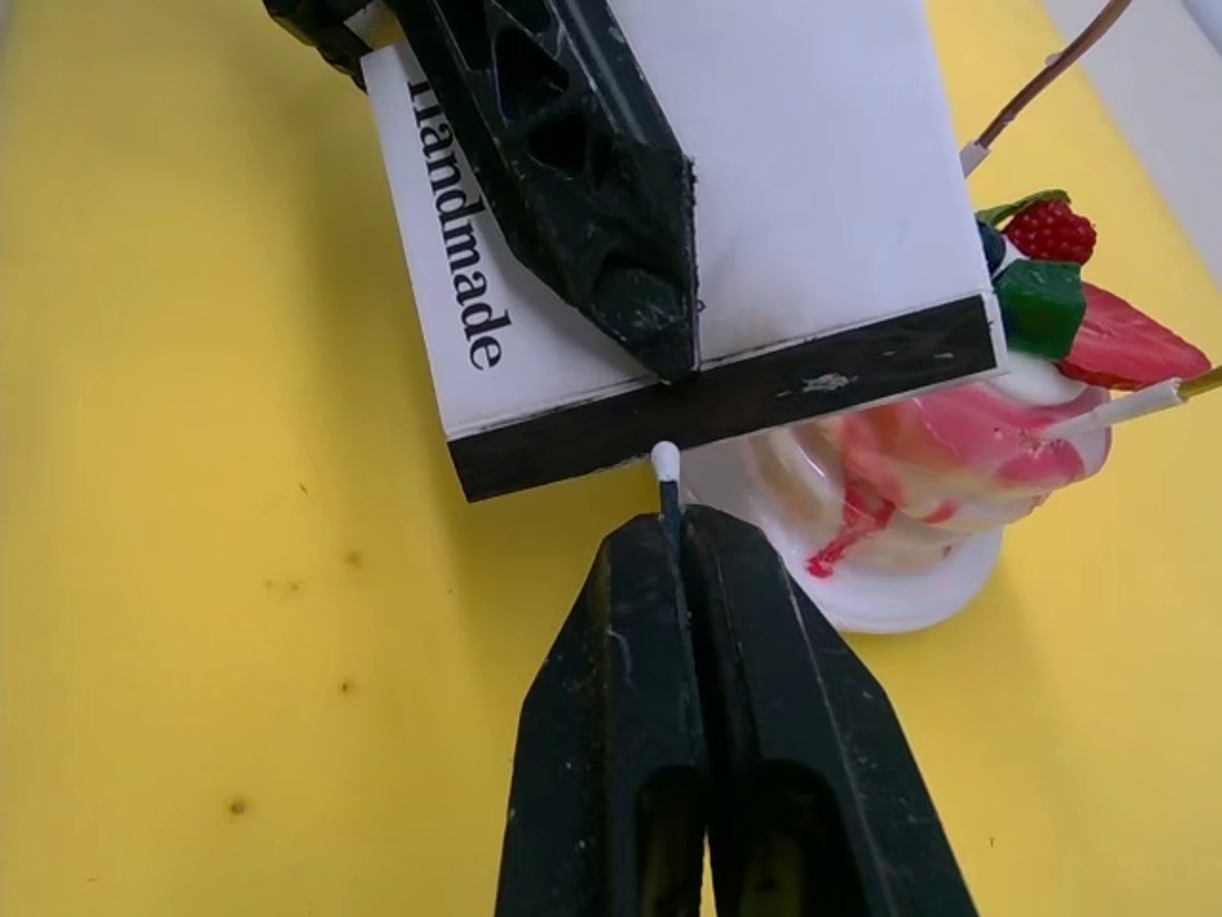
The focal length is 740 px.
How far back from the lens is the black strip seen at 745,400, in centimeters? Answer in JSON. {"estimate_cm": 10.9}
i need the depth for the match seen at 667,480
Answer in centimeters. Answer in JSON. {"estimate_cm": 10.8}
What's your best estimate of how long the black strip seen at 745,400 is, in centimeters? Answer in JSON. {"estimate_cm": 8.3}
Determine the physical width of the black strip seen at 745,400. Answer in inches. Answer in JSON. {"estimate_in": 0.4}
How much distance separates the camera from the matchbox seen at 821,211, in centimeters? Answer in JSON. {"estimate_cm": 10.8}
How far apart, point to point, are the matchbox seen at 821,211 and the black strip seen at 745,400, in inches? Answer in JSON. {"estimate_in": 1.2}
